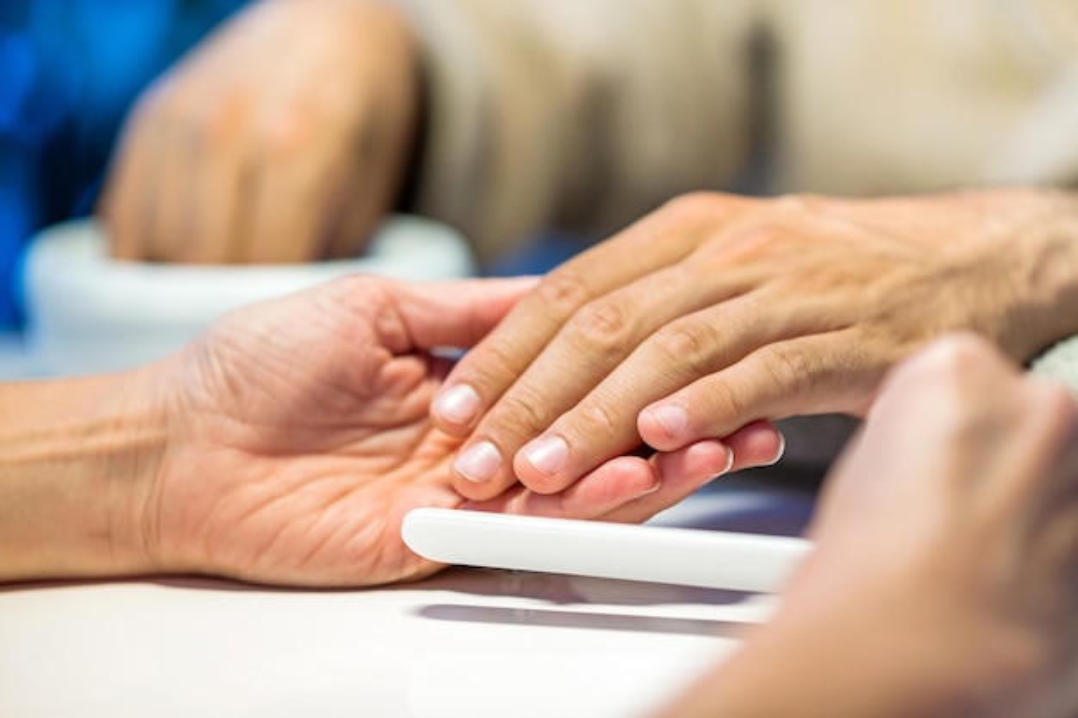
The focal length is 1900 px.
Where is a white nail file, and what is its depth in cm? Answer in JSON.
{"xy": [605, 550], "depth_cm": 47.1}
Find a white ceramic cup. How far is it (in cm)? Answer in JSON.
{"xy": [185, 298], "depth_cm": 66.2}
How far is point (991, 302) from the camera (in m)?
0.571
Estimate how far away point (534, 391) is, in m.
0.510
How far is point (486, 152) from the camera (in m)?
0.799
